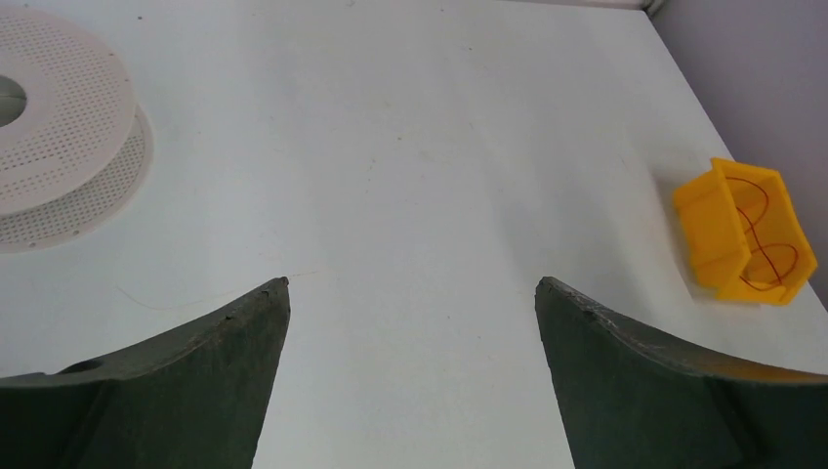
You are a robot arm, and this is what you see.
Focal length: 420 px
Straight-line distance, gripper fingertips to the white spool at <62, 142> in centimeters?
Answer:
About 34.0 cm.
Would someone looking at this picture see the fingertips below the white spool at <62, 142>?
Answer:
Yes.
